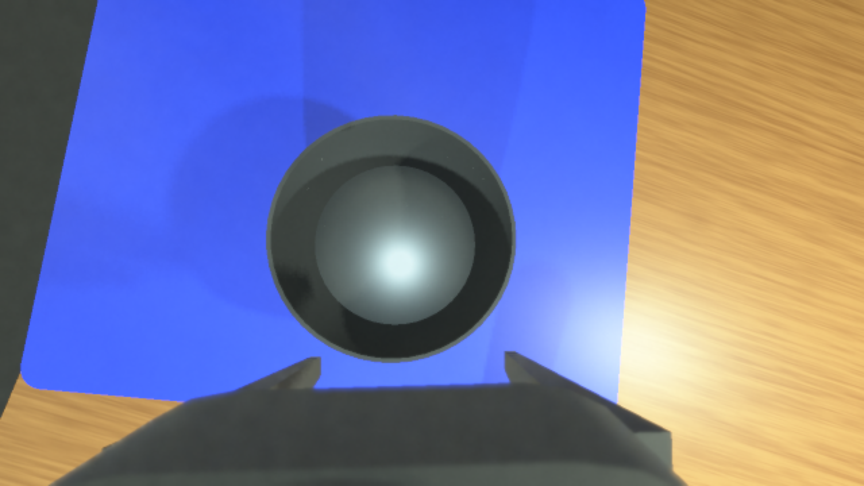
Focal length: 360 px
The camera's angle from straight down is 6°.
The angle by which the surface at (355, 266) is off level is 0°.
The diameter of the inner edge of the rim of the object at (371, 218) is 0.14 meters.
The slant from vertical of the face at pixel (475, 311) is 4°.
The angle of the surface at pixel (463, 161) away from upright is 4°.
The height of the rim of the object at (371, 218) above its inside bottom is 0.06 meters.
